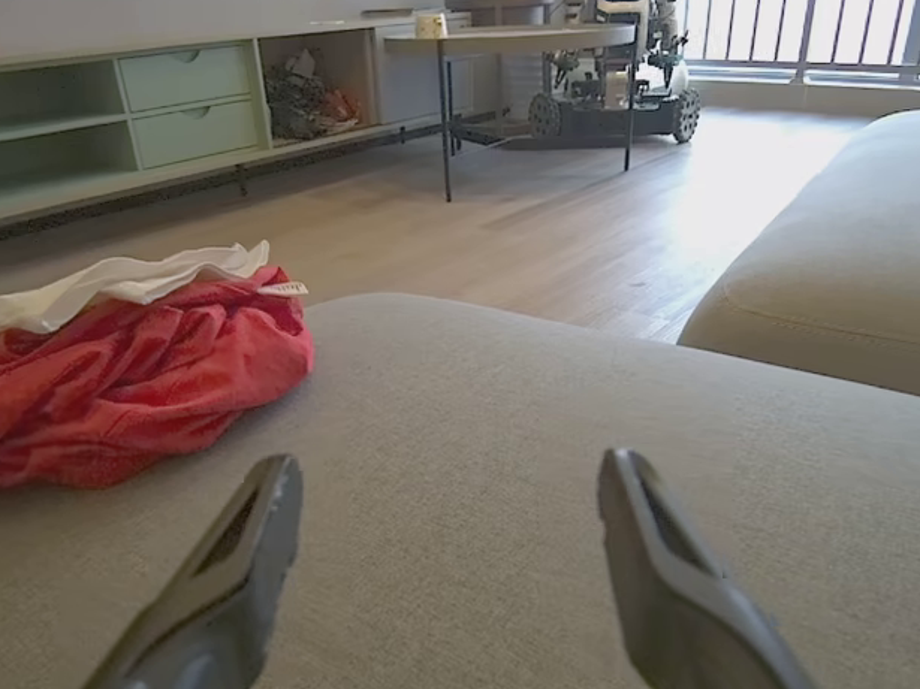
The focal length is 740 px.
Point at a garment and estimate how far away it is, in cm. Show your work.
Location: (39, 405)
Edges: (57, 283), (123, 479)
Size in the image = sqrt((123 - 57)**2 + (479 - 283)**2) = 207 px
Physical size ~ 9.8 cm
Distance from the camera = focal length * physical size / size in the image = 740 * 9.8 / 207 = 35.0 cm
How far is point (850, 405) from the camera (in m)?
0.39
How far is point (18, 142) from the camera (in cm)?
200.2
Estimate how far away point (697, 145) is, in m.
2.88
